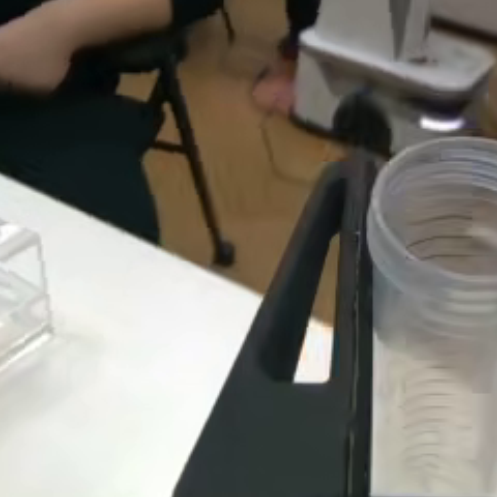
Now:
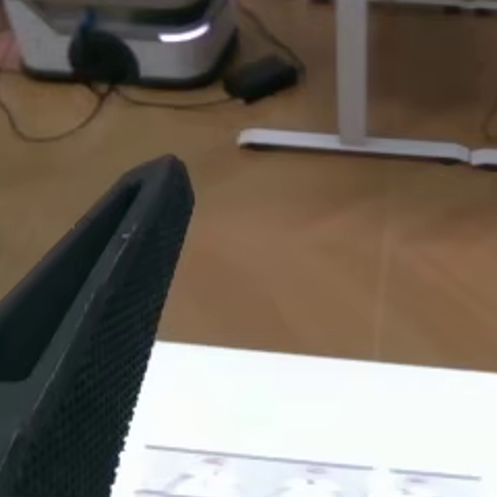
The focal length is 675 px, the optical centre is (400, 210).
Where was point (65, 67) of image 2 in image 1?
[327, 123]
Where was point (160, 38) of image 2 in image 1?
[420, 122]
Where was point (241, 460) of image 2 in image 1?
out of view
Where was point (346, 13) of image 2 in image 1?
out of view
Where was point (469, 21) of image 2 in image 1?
out of view
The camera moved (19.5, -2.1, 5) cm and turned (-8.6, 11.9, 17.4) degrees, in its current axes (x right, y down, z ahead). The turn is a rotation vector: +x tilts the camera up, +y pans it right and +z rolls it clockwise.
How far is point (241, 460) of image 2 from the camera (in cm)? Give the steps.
In image 1: out of view, so can't triangulate
Depth by eye ≈ 24.5 cm
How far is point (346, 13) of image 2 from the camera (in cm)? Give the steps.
In image 1: out of view, so can't triangulate
Depth by eye ≈ 148.3 cm
